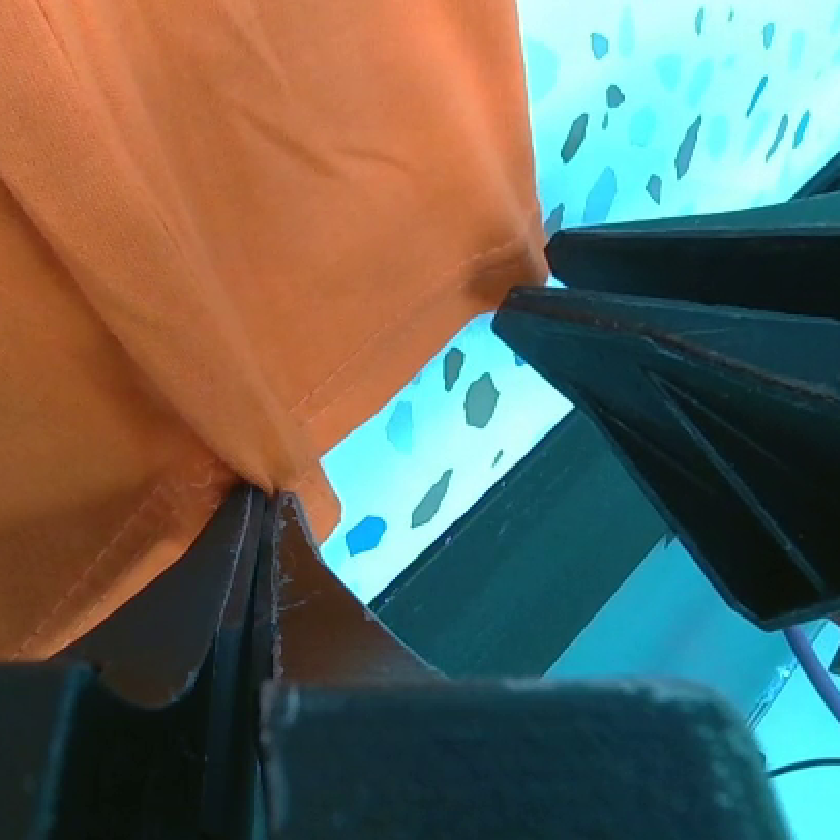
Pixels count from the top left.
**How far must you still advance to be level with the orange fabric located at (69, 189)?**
1.2 centimetres.

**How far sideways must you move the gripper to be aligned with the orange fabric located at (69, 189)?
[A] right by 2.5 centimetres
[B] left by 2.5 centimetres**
[B]

